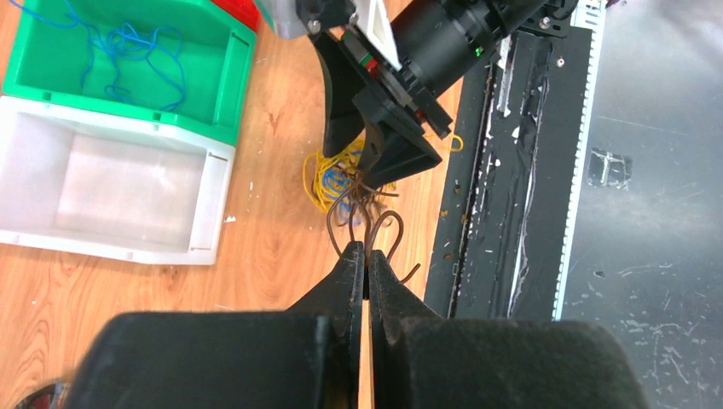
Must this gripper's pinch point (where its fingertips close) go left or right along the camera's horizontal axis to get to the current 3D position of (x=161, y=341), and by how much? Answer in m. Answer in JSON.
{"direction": "left", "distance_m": 0.018}

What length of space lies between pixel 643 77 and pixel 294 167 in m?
0.46

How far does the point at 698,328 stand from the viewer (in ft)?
1.48

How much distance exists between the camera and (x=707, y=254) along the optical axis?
1.508 feet

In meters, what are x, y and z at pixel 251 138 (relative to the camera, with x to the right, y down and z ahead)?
(-0.127, -0.077, 0.403)

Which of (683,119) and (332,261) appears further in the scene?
(683,119)

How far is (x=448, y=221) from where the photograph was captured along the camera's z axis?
1.426 feet

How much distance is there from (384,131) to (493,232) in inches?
10.57

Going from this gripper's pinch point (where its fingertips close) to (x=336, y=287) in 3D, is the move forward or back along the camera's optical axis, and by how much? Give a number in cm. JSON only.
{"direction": "back", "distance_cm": 5.1}

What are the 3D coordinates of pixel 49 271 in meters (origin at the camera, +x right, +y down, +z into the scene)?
(-0.325, 0.064, 0.371)

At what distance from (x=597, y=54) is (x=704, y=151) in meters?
0.19

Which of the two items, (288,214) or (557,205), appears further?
(557,205)

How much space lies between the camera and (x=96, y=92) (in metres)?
0.38

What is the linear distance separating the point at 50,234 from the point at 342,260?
326 mm

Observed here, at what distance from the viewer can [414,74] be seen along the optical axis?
217 millimetres

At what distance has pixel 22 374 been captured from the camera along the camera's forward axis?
0.36 meters

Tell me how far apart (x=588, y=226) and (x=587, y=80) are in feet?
0.60

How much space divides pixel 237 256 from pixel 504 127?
34.2 cm

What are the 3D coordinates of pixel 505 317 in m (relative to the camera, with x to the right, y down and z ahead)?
(0.158, 0.126, 0.424)

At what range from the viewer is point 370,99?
199 mm

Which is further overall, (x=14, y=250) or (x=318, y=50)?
(x=14, y=250)

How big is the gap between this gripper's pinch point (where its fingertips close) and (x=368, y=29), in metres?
0.11

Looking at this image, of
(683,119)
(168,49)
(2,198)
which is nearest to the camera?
(2,198)

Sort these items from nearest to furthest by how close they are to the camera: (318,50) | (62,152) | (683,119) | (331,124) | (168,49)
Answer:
(318,50)
(331,124)
(62,152)
(168,49)
(683,119)

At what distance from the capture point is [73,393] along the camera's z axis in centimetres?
3.1

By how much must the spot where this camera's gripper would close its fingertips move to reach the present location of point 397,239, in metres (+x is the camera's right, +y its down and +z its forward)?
(0.034, 0.017, 0.263)

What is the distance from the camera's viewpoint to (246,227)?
0.40m
